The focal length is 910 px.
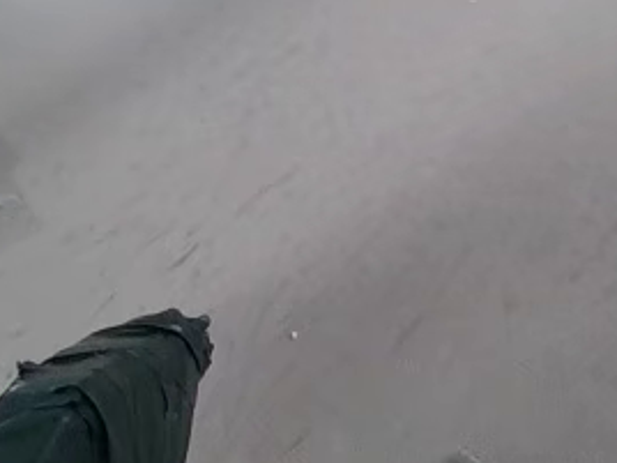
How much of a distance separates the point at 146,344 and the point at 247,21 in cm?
14.1

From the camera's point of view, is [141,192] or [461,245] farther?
[141,192]

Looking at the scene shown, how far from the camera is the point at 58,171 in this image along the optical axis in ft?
0.664

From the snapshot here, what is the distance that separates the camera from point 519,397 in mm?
128

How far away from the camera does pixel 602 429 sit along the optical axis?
0.120 m

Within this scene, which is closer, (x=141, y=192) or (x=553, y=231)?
(x=553, y=231)

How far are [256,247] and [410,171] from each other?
31mm

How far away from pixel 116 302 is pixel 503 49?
90mm

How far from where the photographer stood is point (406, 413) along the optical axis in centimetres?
13.3

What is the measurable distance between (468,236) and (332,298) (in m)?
0.025

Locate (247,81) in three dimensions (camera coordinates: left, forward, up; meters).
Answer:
(0.013, 0.203, 0.032)

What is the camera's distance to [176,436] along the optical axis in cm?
9.4

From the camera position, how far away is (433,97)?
0.588 feet

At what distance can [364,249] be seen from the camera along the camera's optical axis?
0.519 ft

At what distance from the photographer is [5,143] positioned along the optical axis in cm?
21.6

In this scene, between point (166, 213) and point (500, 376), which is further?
point (166, 213)

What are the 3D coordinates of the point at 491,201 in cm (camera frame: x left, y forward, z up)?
(-3.2, 15.7, 0.5)

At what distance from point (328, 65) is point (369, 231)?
5.1 cm

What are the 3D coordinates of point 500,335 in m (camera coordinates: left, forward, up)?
(-0.030, 0.137, -0.016)

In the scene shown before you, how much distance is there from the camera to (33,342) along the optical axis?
0.169 metres
